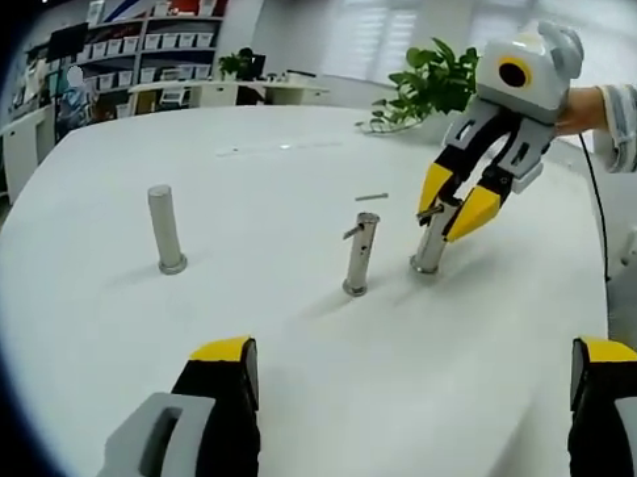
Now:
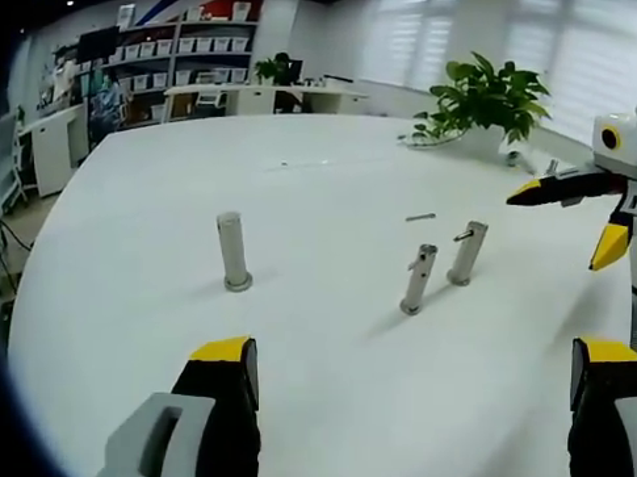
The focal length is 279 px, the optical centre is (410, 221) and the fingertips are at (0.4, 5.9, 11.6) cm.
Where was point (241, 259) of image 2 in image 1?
[174, 239]
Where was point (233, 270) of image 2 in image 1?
[165, 251]
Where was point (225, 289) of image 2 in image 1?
[158, 273]
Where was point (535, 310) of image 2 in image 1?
[499, 294]
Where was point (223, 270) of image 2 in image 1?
[157, 252]
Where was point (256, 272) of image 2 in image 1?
[192, 254]
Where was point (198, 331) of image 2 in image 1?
[130, 317]
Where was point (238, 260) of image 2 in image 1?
[170, 241]
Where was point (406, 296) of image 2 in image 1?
[348, 275]
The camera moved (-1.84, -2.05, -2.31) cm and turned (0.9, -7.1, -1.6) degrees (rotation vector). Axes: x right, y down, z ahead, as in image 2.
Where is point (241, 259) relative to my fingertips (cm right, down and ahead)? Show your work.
In image 1: (174, 239)
Lens distortion: too large to triangulate
Depth by eye ~ 19.2 cm
Right of the camera ~ -13.4 cm
Down from the camera ~ 3.0 cm
From the fingertips = (right, down, depth) - fingertips = (-13.4, 3.0, 19.2) - (0.4, 5.9, 11.6) = (-13.8, -2.9, 7.6) cm
Between the fingers? no
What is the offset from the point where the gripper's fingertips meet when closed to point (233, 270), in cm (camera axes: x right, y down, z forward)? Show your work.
In image 1: (165, 251)
Lens distortion: too large to triangulate
Depth by eye ~ 18.8 cm
Right of the camera ~ -14.2 cm
Down from the camera ~ 3.9 cm
From the fingertips = (right, down, depth) - fingertips = (-14.2, 3.9, 18.8) - (0.4, 5.9, 11.6) = (-14.6, -2.0, 7.2) cm
Between the fingers? no
